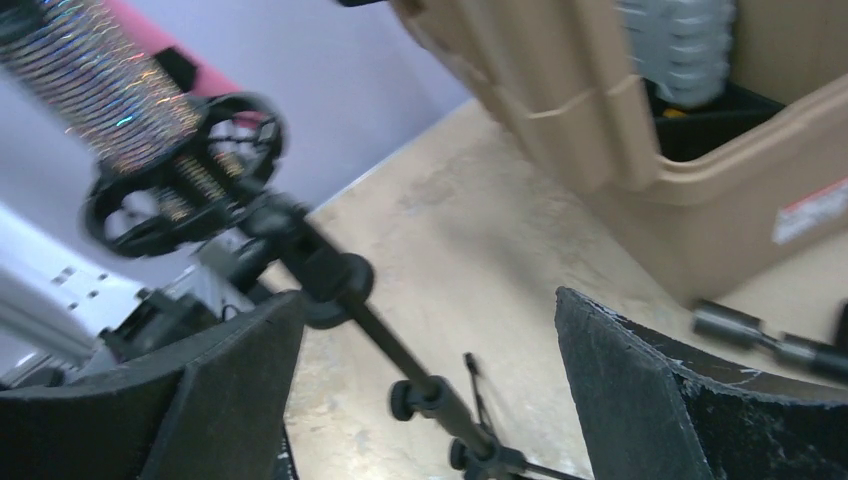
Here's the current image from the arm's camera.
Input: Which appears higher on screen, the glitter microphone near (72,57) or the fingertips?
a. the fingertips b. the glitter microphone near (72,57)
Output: b.
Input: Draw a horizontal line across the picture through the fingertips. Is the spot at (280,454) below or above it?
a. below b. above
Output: a.
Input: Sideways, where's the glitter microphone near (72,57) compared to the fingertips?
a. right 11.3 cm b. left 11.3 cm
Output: b.
